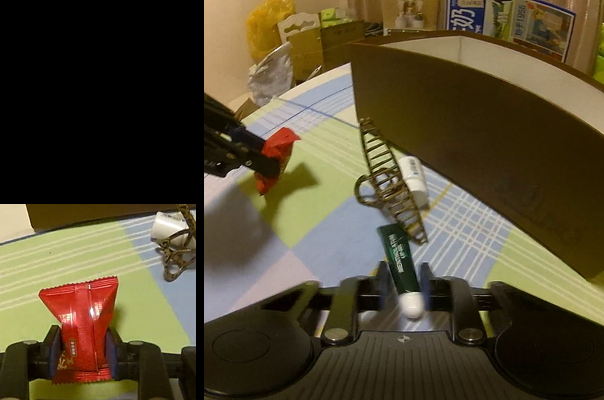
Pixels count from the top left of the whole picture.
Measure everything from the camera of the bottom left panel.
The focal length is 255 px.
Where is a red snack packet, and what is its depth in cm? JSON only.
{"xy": [81, 316], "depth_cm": 14.5}
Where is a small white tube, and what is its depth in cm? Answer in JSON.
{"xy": [172, 230], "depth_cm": 22.8}
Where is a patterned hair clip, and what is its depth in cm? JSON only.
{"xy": [185, 247], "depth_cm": 22.3}
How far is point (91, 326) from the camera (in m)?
0.143
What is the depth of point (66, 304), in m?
0.150
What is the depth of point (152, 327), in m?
0.198
